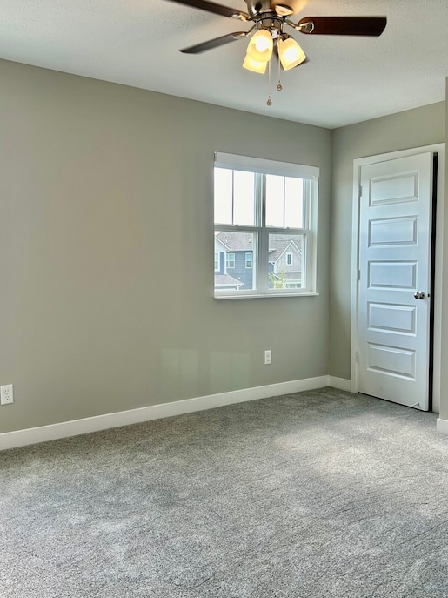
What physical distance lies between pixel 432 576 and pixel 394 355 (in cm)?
266

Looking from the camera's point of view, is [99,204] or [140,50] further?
[99,204]

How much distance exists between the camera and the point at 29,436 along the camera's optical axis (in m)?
3.59

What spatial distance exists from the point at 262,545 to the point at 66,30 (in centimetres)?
281

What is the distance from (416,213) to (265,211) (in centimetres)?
128

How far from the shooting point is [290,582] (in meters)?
2.05

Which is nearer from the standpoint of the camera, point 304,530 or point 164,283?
point 304,530

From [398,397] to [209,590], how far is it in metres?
2.99

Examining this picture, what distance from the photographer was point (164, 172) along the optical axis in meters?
4.10

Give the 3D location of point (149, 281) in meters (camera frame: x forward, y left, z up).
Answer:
(4.07, 0.57, 0.13)

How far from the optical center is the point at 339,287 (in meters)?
5.11

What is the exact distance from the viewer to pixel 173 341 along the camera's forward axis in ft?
13.9

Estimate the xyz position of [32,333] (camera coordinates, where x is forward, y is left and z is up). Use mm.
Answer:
(3592, 1278, -230)

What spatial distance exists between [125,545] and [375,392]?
3.03m

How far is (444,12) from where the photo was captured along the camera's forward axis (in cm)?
263

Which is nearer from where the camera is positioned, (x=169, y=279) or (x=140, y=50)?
(x=140, y=50)

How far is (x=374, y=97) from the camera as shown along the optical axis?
4072 mm

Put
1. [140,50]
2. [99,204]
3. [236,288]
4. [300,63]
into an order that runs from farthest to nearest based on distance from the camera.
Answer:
[236,288] > [99,204] > [140,50] > [300,63]

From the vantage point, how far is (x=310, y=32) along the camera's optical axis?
89.0 inches

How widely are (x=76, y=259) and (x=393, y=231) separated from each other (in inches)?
104

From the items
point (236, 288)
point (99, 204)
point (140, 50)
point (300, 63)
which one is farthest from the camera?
point (236, 288)

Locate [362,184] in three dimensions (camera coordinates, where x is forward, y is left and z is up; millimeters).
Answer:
(4817, -1273, 1050)

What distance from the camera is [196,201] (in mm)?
4278
